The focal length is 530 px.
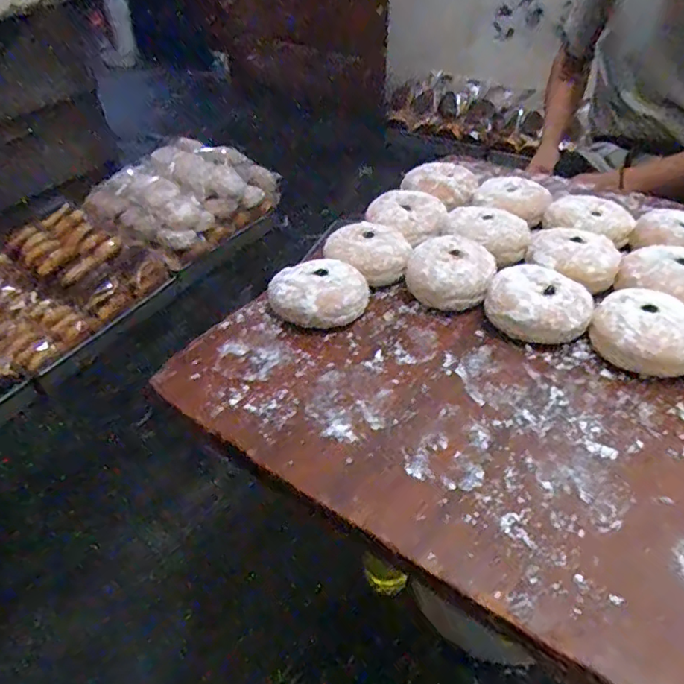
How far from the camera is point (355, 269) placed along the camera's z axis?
0.505m

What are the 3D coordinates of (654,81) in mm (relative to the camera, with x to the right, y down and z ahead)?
(584, -486, 997)

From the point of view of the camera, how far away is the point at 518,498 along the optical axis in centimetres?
35.9

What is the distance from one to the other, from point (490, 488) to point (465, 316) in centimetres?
18.2

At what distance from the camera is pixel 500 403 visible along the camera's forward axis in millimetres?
421

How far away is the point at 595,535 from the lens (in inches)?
13.33

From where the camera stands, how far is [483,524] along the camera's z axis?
347 mm

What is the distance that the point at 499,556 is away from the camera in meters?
0.330

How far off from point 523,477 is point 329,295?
0.705 ft

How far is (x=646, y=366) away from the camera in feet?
1.381

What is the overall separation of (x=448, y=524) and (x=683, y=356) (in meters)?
0.233

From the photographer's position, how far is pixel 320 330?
0.486 m

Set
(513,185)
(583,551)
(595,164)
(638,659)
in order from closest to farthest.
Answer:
(638,659), (583,551), (513,185), (595,164)

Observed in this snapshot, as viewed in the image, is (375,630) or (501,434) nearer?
(501,434)

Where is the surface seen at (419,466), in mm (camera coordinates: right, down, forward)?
(55, 88, 378)

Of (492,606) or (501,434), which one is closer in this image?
(492,606)

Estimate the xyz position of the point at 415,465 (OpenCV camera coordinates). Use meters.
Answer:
(0.052, 0.087, 0.379)

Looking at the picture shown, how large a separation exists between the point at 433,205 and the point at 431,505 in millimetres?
366

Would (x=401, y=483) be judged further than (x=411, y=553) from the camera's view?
Yes

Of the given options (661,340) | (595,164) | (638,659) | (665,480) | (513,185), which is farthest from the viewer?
(595,164)

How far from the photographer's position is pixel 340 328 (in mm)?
487

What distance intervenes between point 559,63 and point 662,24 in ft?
0.737

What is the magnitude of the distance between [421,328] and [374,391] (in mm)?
89
